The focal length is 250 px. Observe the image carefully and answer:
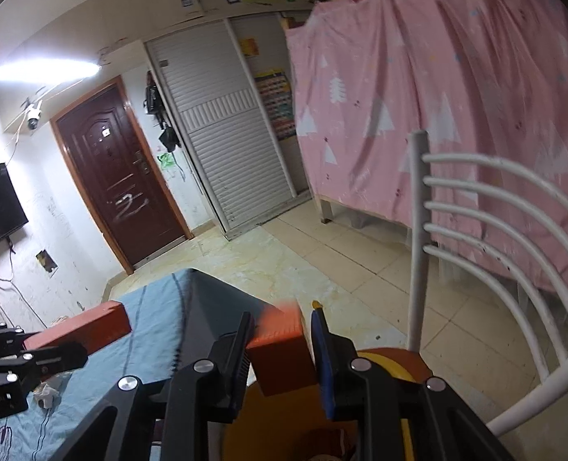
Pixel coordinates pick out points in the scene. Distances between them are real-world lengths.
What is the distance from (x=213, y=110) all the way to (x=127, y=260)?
1.851 metres

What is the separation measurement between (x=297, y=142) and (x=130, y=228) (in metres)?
1.977

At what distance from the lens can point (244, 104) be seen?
6.546 ft

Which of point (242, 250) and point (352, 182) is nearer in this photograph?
point (352, 182)

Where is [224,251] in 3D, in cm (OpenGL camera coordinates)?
(-51.8, -18.0, -213.8)

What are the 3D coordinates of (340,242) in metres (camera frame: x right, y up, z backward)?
(0.383, -0.080, -1.679)

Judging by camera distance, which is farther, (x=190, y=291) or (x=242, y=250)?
(x=242, y=250)

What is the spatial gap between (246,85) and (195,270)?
2083 millimetres

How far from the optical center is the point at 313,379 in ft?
0.290

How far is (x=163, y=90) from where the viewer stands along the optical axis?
164.6cm

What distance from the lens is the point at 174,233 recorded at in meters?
2.636

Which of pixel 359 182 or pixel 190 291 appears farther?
pixel 359 182

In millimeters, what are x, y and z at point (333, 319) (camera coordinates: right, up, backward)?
(238, -420, -1137)

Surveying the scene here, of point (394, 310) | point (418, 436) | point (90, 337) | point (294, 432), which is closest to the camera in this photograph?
point (418, 436)

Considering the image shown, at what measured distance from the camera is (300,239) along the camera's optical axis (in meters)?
1.893

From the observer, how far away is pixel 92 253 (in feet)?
7.205

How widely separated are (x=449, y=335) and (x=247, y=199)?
1.908 meters

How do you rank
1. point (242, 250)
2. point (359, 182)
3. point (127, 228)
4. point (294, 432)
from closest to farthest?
point (294, 432)
point (359, 182)
point (242, 250)
point (127, 228)

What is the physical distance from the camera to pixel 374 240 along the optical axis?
5.168ft

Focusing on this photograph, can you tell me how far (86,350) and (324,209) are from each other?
6.234 feet

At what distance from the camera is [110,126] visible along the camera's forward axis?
2003 millimetres

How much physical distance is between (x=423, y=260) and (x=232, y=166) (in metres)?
1.969

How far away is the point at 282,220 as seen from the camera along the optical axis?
7.533 ft
